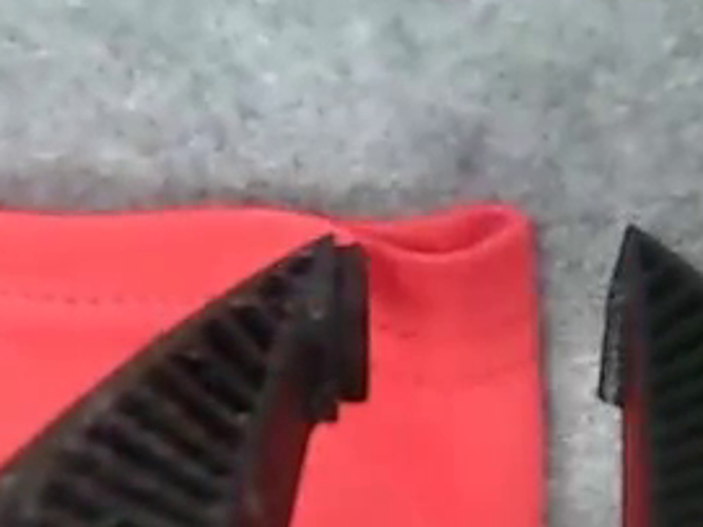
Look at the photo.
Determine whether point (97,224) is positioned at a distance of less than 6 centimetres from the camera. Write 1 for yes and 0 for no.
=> 0
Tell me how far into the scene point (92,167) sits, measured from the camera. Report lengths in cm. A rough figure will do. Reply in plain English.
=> Point (92,167) has a depth from the camera of 13 centimetres.
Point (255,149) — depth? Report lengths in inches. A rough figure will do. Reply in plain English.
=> Measured from the camera, point (255,149) is 5 inches away.
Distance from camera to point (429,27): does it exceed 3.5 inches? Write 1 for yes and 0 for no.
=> 1
